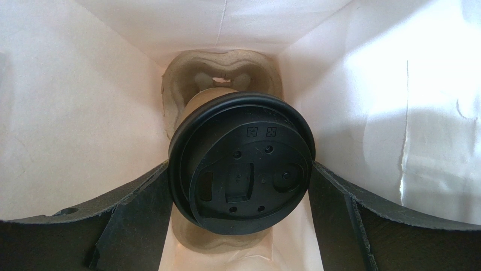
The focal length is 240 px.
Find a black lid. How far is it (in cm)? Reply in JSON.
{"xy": [242, 149], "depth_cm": 11.9}
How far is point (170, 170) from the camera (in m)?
0.129
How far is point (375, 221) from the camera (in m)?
0.073
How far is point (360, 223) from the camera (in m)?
0.083
